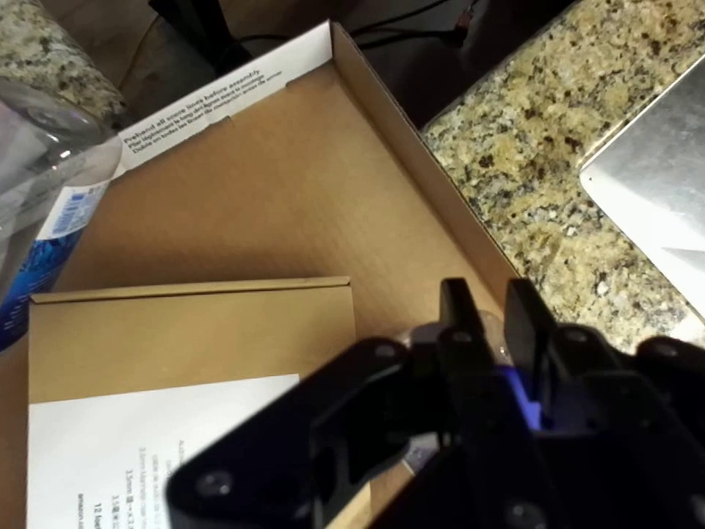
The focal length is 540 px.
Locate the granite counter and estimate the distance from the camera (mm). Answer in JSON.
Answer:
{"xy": [540, 177], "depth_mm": 367}

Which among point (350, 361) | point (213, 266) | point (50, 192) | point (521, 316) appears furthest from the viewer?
point (213, 266)

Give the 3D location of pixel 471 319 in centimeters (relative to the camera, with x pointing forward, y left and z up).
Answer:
(13.4, -3.0, -1.4)

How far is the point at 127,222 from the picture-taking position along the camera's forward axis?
347mm

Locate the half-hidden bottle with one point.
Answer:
(521, 392)

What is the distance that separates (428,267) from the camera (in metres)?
0.35

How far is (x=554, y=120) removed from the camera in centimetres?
37.5

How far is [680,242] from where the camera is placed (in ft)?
1.74

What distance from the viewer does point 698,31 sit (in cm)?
39.3

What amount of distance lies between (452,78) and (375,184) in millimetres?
1032

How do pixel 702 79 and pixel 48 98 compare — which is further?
pixel 702 79

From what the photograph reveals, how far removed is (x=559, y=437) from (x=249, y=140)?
0.31 m

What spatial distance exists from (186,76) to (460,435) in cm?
135.8

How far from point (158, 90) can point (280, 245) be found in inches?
43.24

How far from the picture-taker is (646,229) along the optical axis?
0.53 m

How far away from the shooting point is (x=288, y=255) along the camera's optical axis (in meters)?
0.35

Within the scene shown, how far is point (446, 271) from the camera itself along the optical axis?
34.8 cm

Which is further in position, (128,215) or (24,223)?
(128,215)

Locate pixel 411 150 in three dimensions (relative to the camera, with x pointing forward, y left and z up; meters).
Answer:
(0.340, -0.038, 0.073)
